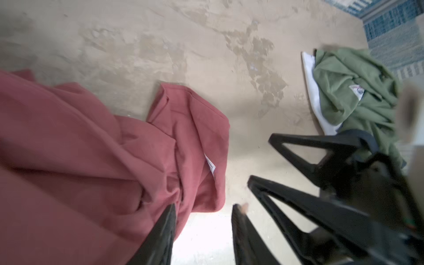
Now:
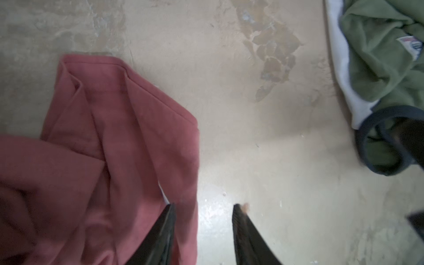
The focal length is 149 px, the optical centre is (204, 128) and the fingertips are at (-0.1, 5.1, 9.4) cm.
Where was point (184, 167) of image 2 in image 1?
[221, 144]
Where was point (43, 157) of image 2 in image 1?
[152, 132]
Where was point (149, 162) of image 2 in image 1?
[200, 144]
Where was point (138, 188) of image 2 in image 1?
[194, 156]
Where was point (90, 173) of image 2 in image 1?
[170, 145]
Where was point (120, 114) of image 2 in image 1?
[185, 117]
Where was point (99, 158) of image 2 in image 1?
[173, 138]
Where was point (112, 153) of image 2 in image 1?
[180, 136]
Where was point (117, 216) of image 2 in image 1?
[182, 172]
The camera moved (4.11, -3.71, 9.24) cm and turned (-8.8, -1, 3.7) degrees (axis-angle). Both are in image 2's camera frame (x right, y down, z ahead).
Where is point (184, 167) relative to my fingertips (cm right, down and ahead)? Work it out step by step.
Match in image 1: (221, 144)
Lens distortion: small
With the camera's turn undone = (221, 144) rotated by (8.8, 1, -3.7) degrees = (224, 120)
Shift in y = 120 − 167 = -47 px
Pixels from centre = 120 − 128 = -8 px
Depth = (focal length × move down − pixels from centre × move ahead) / shift = (149 × (-3.71) − (-8) × 9.24) / (-47) = (-552.79 − (-73.92)) / (-47) = -478.87 / (-47) = 10.2 cm
Right of the camera ≈ -1.4 cm
Down from the camera ≈ 2.5 cm
From the fingertips = (right, down, depth) − fingertips = (-1.4, 2.5, 10.2) − (-0.1, 5.1, 9.4) = (-1.3, -2.6, 0.8) cm
Would the fingertips close on that exact spot? no
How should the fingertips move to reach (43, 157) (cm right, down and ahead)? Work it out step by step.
Match in image 1: (152, 132)
Lens distortion: small
With the camera's turn undone = (152, 132) rotated by (8.8, 1, -3.7) degrees = (154, 112)
Shift in x = 154 − 43 = 111 px
Pixels from centre = 154 − 204 = -50 px
Depth = (focal length × move right − pixels from centre × move ahead) / shift = (149 × 4.11 − (-50) × 9.24) / 111 = (612.39 − (-462)) / 111 = 1074.39 / 111 = 9.7 cm
Right of the camera = (x − centre x) × depth / focal length = (43 − 204) × 9.7 / 149 = -10.5 cm
Down from the camera = (y − centre y) × depth / focal length = (157 − 128) × 9.7 / 149 = 1.9 cm
From the fingertips = (right, down, depth) − fingertips = (-10.5, 1.9, 9.7) − (-0.1, 5.1, 9.4) = (-10.4, -3.2, 0.3) cm
Would the fingertips close on that exact spot? no
